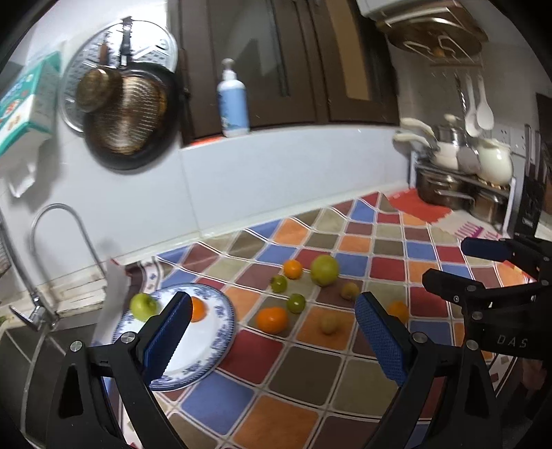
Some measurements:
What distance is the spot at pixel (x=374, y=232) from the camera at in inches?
18.5 inches
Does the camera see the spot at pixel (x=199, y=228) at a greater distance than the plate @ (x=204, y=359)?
yes
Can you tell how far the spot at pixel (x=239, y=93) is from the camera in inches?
14.9 inches
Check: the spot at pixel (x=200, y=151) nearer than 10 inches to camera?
no
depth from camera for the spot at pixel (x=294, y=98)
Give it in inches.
19.1 inches
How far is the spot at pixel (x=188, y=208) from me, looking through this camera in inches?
17.1 inches
